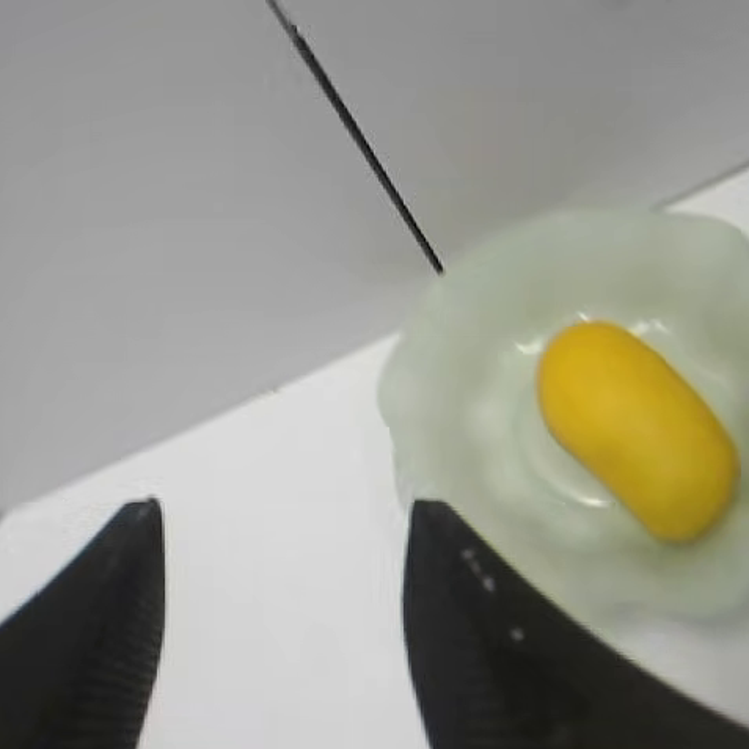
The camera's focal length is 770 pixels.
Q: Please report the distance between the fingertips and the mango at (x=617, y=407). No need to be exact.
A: About 29cm straight-line.
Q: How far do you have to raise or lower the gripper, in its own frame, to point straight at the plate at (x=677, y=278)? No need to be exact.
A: Move 3cm down.
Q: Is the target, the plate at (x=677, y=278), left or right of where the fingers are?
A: Pretty sure it's right.
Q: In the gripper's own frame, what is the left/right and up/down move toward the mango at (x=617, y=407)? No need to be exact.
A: The gripper should go 16cm right and 8cm down.
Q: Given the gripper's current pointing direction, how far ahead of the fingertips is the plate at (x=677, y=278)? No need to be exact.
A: Looks like 29cm.
